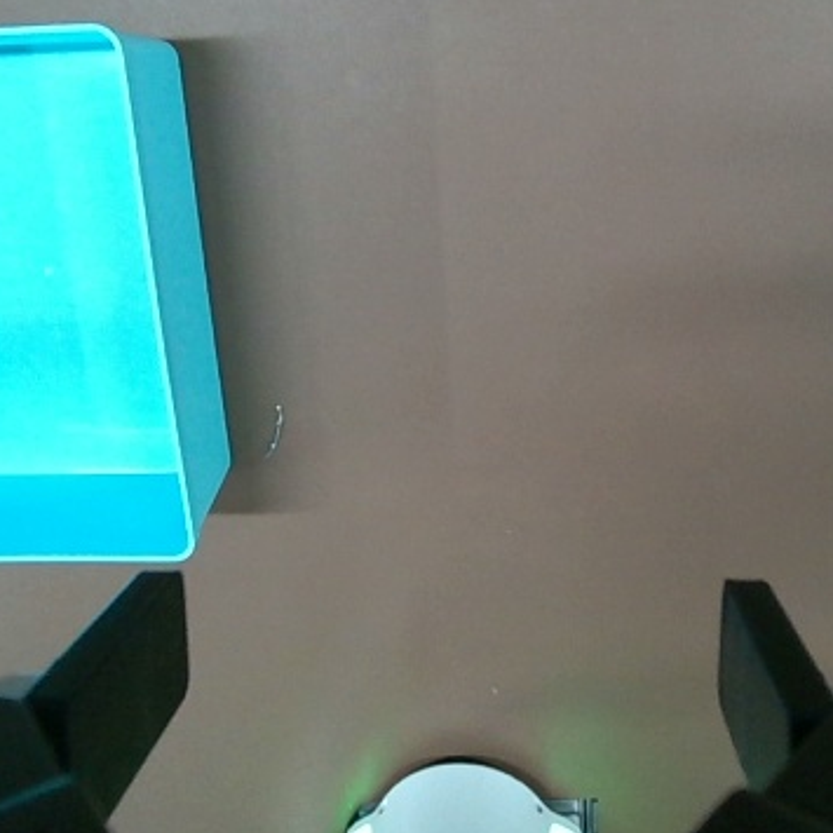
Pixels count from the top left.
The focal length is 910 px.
In the left-right direction, how far is the turquoise bin at (177, 301) from the fingers? Answer in inches. Round it.
Answer:
8 to the left
Forward gap along the tool axis between gripper tips and the turquoise bin at (177, 301)? Answer in inches. Round it. Number only.
Answer:
16
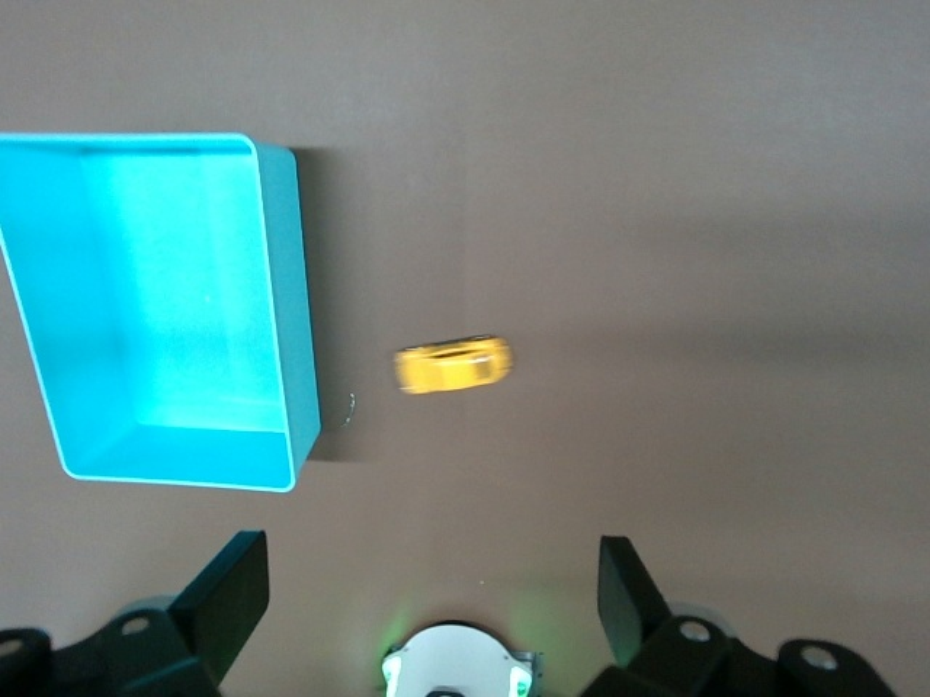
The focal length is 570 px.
In the left-right direction, how far is the bin at (285, 296) from the fingers? Answer in inches. Round it.
Answer:
6 to the left
Forward gap along the tool axis between gripper tips and the bin at (285, 296)? Answer in inches. Round it. Number only.
Answer:
14
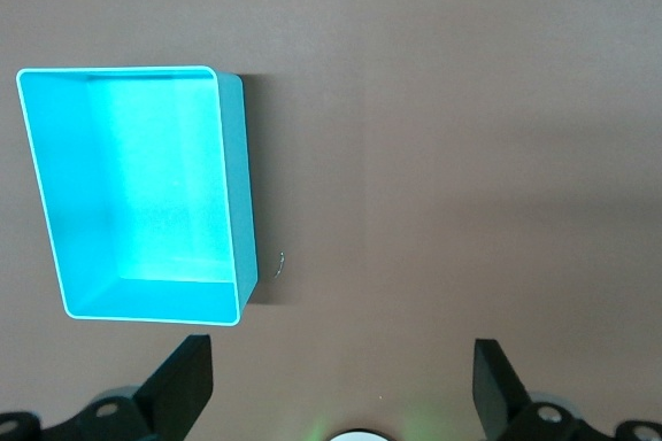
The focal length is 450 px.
In the left-right direction, how far is the bin at (236, 192) from the fingers? Answer in inches. Round it.
Answer:
6 to the left
Forward gap along the tool axis between gripper tips and the bin at (236, 192)? Answer in inches. Round it. Number only.
Answer:
16
